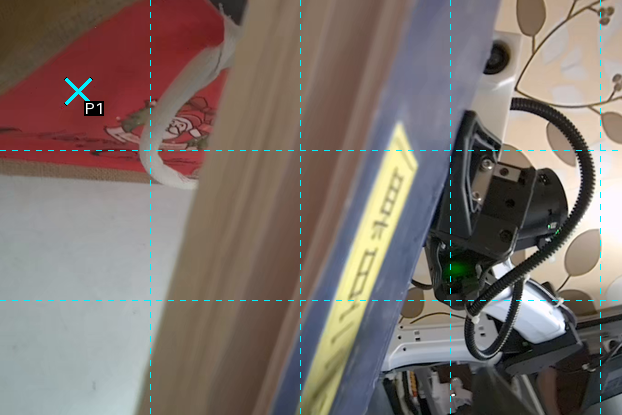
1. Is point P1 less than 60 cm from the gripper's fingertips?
yes
